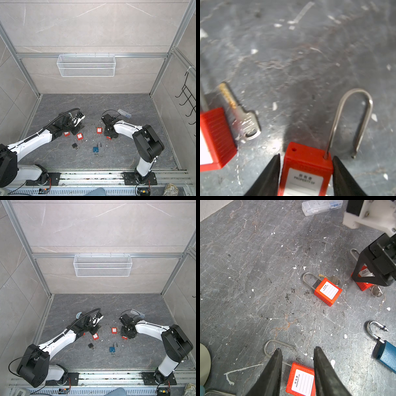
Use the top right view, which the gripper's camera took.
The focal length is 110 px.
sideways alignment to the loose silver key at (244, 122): left 0.055 m
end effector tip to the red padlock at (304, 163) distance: 0.016 m
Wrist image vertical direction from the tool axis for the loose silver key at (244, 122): up
